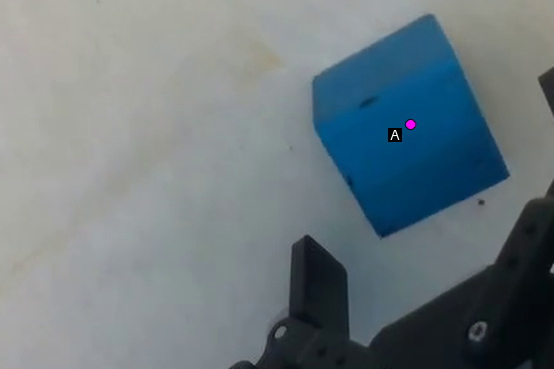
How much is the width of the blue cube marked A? Close to 4.7cm.
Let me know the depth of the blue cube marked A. I'd estimate 24.2cm.
